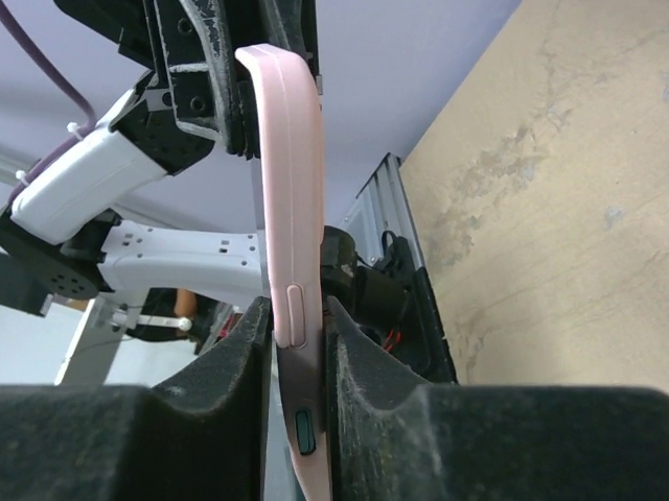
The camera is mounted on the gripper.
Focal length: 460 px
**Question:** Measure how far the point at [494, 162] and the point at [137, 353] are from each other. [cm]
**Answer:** 243.1 centimeters.

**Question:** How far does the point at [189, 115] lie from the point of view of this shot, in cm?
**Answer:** 18.8 centimeters.

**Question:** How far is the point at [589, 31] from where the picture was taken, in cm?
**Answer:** 42.2 centimeters.

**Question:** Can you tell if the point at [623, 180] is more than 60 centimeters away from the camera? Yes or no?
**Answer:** No.

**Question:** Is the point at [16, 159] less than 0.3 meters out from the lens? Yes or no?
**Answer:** No.

